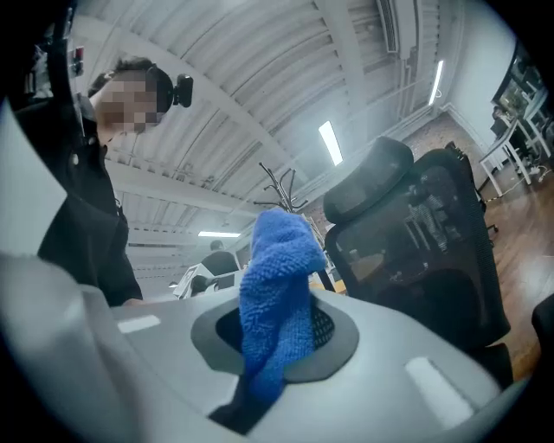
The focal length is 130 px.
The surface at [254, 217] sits 3636 mm from the camera.
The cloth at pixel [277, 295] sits 68 mm from the camera.
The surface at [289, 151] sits 2240 mm from the camera.
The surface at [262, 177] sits 2654 mm from the camera.
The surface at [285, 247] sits 79 mm from the camera.
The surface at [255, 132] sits 1568 mm from the camera.
